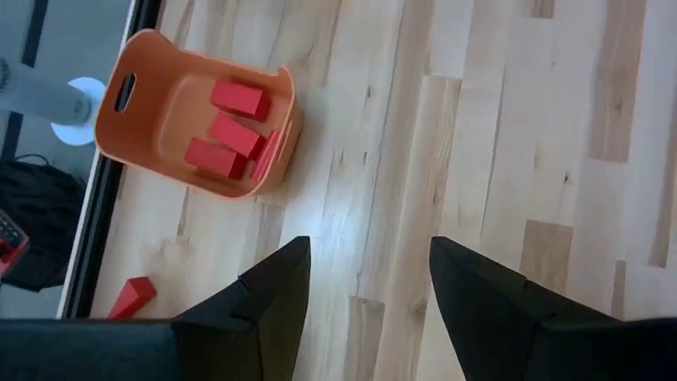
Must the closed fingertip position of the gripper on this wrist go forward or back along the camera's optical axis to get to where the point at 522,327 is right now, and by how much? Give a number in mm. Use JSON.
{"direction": "back", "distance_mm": 49}

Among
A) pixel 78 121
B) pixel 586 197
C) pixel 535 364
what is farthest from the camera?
pixel 78 121

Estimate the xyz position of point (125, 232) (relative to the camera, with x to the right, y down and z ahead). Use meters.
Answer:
(-0.274, 0.049, 0.430)

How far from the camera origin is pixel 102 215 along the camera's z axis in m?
0.426

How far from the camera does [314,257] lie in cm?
39.1

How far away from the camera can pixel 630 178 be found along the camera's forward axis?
0.348 metres

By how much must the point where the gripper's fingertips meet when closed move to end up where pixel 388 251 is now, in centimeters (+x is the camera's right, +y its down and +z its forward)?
(4.2, 4.5, 26.9)

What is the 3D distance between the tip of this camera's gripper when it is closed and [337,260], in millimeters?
283

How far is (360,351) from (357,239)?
0.399 ft

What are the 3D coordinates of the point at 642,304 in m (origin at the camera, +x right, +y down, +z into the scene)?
(0.298, 0.109, 0.335)

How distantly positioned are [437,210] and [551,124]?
0.503ft

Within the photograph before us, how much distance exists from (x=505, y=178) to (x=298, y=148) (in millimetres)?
234

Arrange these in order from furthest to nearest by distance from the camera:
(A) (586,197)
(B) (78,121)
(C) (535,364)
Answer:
(B) (78,121) > (A) (586,197) > (C) (535,364)

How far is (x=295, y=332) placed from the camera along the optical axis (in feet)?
0.274

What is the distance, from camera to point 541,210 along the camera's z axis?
35.9cm

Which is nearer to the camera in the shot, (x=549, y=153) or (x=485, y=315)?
(x=485, y=315)

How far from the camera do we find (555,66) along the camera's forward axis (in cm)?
37.2

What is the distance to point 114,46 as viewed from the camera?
1.462 meters

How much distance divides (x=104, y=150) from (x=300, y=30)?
0.263m

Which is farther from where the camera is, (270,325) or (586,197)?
(586,197)

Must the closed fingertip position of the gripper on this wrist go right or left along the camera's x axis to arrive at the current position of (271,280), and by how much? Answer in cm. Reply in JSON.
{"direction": "left", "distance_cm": 2.5}

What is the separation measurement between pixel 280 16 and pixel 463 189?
30.9 centimetres

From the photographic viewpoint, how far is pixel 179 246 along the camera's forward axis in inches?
16.42

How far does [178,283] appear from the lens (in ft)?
1.351

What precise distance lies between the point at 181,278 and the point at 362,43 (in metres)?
0.357

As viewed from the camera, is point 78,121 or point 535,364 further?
point 78,121

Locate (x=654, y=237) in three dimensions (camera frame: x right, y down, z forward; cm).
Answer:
(31.3, 4.4, 33.9)
